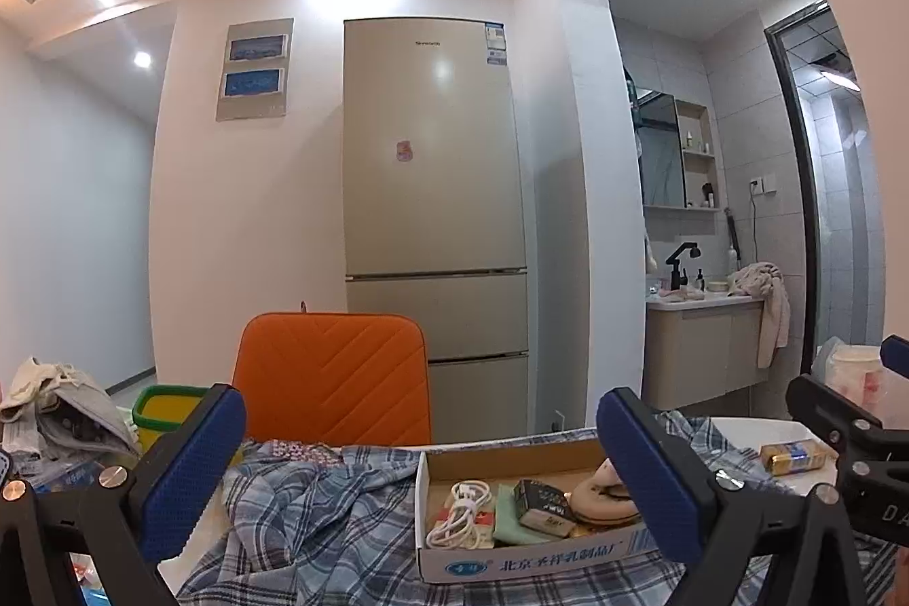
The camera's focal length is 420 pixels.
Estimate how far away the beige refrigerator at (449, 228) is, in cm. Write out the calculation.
Real size ~ 50.9 cm
Edge pixels: (344, 231), (522, 226)
Apparent size = sqrt((522 - 344)**2 + (231 - 226)**2) = 178 px
Distance = focal length * real size / apparent size = 420 * 50.9 / 178 = 120.1 cm
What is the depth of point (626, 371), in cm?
130.0
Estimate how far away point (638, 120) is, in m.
1.400
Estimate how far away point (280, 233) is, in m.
1.611
